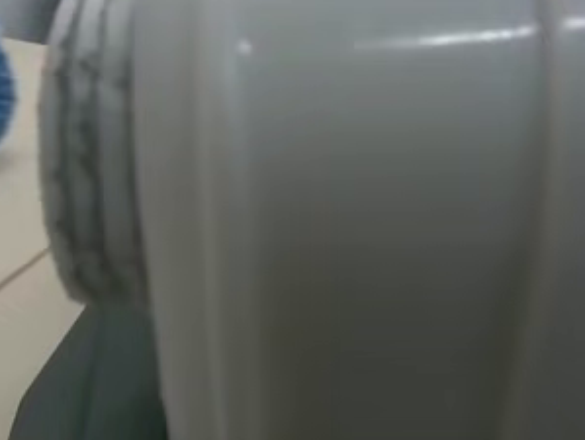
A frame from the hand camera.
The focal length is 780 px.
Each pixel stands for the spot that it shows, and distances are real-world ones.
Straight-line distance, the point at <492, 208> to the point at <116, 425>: 4 cm.
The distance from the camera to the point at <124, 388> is 7 cm.
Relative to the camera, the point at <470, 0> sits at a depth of 6 cm.
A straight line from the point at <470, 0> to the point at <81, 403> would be 4 cm long.
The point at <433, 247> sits 6 cm from the camera.
